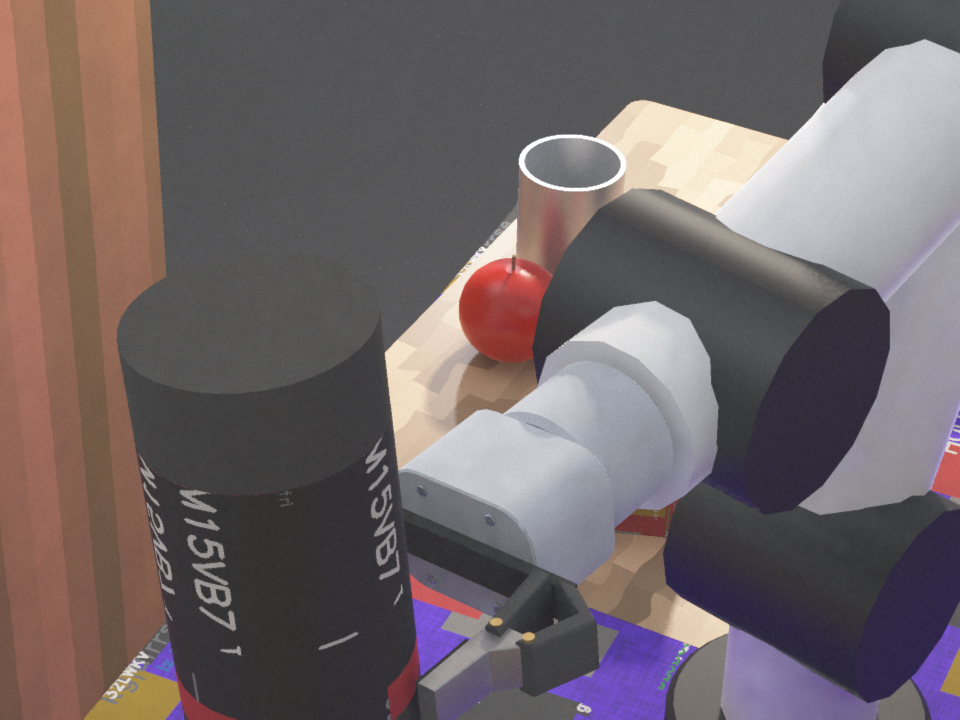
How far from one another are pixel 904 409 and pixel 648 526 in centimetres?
31.3

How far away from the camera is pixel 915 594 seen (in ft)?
3.98

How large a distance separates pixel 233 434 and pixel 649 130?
42.00 inches

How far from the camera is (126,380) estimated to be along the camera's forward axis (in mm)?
836

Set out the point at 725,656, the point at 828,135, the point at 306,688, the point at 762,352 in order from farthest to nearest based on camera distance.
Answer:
1. the point at 725,656
2. the point at 828,135
3. the point at 762,352
4. the point at 306,688

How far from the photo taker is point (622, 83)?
3.40 meters

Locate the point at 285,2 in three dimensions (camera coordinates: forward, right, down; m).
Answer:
(3.568, -0.274, -0.503)

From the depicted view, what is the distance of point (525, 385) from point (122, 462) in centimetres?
62.1

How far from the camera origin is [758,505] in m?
1.06

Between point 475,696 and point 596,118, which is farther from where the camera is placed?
point 596,118

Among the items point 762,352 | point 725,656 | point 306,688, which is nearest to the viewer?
point 306,688

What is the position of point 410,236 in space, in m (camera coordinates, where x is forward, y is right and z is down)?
(3.092, -0.085, -0.151)

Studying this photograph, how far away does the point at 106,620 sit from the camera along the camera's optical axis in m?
2.17

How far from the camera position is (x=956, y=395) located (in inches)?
47.08

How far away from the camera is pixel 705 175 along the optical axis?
1.80 metres

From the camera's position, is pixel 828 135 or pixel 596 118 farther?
pixel 596 118

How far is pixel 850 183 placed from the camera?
1.09m

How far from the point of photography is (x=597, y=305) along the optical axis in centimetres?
106.6

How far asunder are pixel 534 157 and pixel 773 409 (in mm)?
636

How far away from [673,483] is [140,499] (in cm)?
118.4

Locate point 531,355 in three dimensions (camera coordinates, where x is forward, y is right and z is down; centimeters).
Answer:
(159.1, 3.2, -0.3)

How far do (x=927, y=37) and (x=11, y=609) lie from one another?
1.10 meters

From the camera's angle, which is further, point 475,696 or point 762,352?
point 762,352
